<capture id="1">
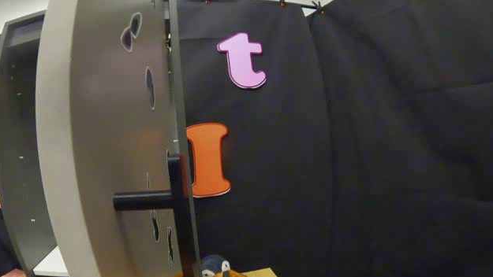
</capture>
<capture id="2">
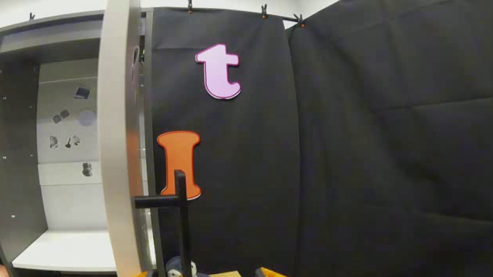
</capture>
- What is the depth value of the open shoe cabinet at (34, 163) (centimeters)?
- 56.7 cm
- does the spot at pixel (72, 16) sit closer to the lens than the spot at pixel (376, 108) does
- yes
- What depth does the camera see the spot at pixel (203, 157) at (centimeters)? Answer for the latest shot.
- 102.3 cm
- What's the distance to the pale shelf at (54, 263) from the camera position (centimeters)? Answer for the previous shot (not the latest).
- 37.0 cm
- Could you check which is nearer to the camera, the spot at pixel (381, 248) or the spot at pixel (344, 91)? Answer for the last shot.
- the spot at pixel (381, 248)
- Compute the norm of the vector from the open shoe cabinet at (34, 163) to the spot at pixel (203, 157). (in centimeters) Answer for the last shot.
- 63.7 cm
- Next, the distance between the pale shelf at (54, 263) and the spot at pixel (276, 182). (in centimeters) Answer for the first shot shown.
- 83.5 cm
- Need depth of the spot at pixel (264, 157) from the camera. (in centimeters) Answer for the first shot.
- 101.0 cm
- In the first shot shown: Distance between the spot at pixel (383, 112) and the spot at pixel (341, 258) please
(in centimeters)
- 75.9 cm
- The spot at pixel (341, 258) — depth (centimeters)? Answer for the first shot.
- 102.5 cm
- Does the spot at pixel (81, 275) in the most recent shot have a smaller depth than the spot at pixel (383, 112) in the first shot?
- yes
